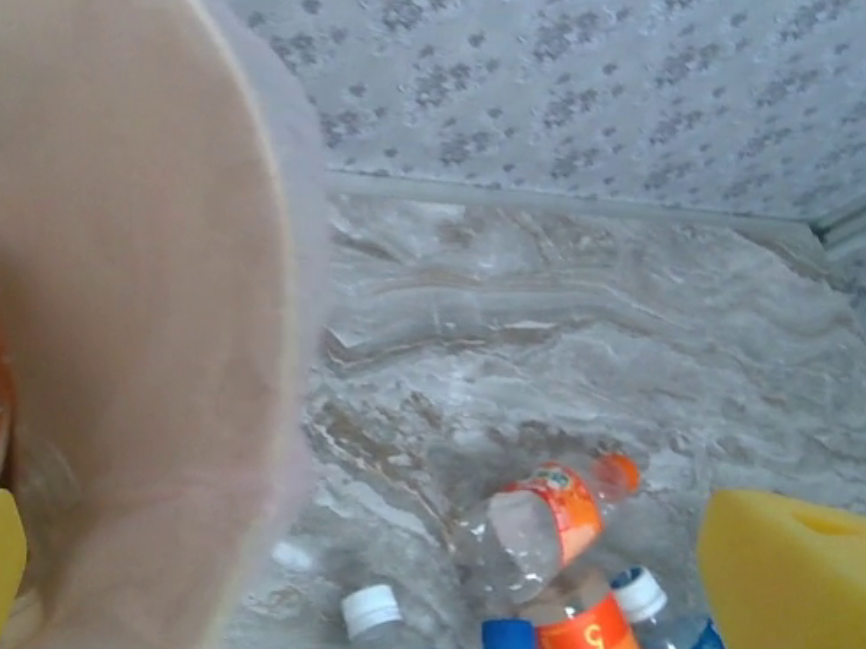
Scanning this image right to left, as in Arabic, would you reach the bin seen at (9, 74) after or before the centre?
After
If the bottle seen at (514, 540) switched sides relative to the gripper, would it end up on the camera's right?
No
